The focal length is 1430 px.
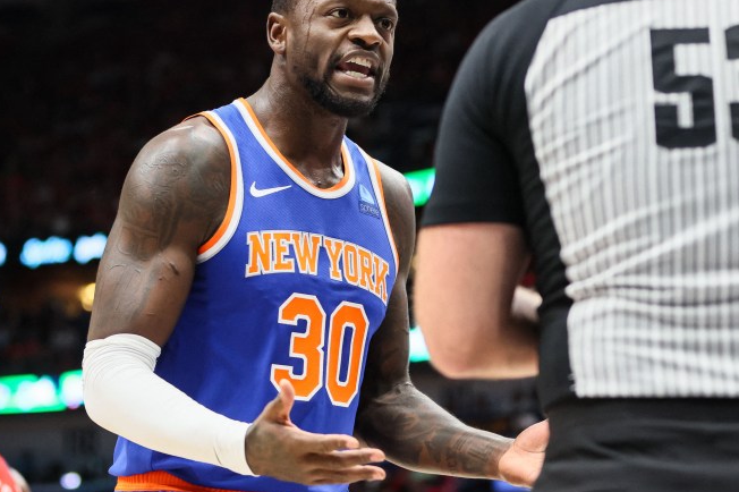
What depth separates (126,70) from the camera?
3008cm

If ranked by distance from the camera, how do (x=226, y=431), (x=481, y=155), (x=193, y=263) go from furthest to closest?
(x=193, y=263) > (x=226, y=431) > (x=481, y=155)

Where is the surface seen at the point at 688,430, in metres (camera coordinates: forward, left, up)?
(1.90, -0.42, -0.24)

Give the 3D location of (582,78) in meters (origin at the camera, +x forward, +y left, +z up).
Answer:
(2.03, -0.30, 0.23)

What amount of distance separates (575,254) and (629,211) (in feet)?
0.36

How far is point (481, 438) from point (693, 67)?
180 centimetres

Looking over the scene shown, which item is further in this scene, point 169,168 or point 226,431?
point 169,168

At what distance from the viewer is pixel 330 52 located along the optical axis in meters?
3.76

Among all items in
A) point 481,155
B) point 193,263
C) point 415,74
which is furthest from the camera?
point 415,74

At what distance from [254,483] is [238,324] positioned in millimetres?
393

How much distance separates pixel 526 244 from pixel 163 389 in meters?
1.21

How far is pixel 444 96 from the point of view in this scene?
23971mm

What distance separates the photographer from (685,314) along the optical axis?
6.34 feet

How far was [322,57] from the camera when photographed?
148 inches

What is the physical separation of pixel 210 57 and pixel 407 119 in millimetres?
6943

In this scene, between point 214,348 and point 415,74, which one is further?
point 415,74

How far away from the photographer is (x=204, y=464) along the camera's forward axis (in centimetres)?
339

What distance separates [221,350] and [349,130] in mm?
22032

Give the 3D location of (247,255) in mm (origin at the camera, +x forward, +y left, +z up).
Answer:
(3532, 301, -24)

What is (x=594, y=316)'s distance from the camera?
6.57 ft

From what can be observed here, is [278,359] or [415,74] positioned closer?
[278,359]

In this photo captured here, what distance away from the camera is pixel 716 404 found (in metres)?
1.91

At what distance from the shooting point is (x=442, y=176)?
85.6 inches
